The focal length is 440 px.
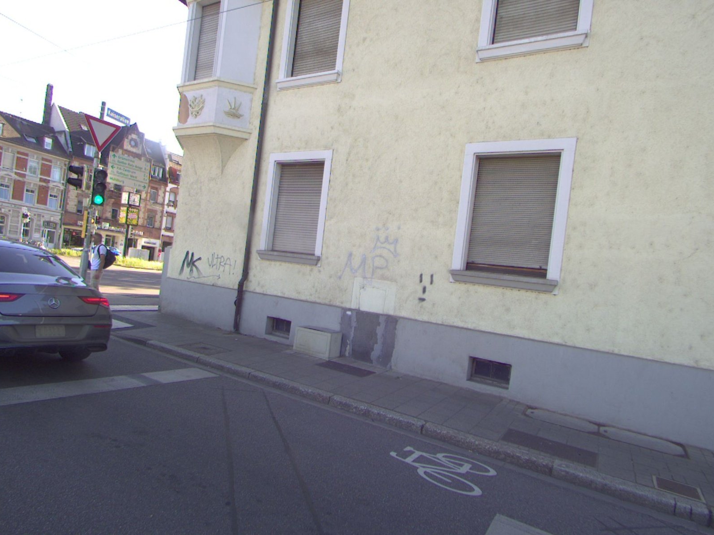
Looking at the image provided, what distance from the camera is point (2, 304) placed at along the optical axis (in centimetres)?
402

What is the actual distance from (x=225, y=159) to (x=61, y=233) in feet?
183

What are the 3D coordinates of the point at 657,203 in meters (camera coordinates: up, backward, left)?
(0.77, -5.65, -3.77)

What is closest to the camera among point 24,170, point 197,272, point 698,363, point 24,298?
point 24,298

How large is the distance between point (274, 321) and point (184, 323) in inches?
90.0

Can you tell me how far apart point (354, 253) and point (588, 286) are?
3666 millimetres

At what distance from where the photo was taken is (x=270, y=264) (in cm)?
874

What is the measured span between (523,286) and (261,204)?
5.29m

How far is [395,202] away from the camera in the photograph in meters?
7.44

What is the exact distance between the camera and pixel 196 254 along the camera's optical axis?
9.82 meters

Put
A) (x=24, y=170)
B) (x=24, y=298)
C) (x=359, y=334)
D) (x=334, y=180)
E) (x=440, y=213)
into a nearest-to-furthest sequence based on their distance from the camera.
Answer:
(x=24, y=298) < (x=440, y=213) < (x=359, y=334) < (x=334, y=180) < (x=24, y=170)

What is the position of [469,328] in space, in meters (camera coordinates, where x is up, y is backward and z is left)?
(-0.90, -6.67, -1.69)

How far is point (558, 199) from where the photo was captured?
20.5ft

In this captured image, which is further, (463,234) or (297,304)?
(297,304)

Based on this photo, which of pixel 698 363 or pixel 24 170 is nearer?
pixel 698 363

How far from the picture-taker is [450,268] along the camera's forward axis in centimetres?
693

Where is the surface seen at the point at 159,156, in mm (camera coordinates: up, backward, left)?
(16491, -67809, 30481)

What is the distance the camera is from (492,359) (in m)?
6.40

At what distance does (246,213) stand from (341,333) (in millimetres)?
3361

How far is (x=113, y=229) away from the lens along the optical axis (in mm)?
57453

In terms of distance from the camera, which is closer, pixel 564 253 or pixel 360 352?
pixel 564 253

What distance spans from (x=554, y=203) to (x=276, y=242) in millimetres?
5133

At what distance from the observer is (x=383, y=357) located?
7.26 m
